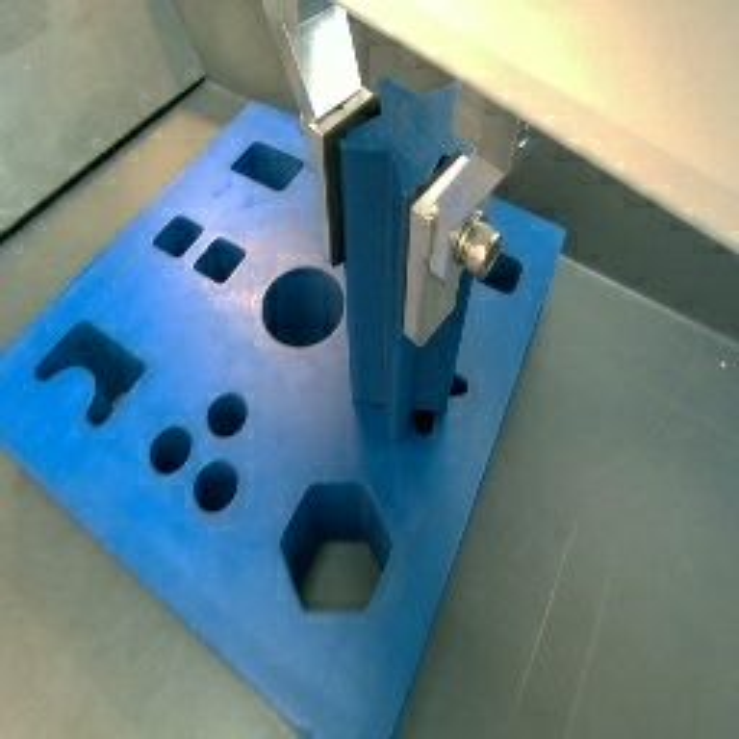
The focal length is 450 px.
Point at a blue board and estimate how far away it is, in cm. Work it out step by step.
Location: (157, 399)
Opposite edges: (38, 319), (474, 497)
Apparent span = √((474 − 38)² + (497 − 319)²) = 471 px
Actual span ≈ 22.6 cm
Depth = focal length × actual span ÷ apparent span = 450 × 22.6 ÷ 471 = 21.6 cm
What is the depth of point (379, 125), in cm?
12.3
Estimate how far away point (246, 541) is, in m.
0.17
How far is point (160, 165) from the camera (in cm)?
38.3
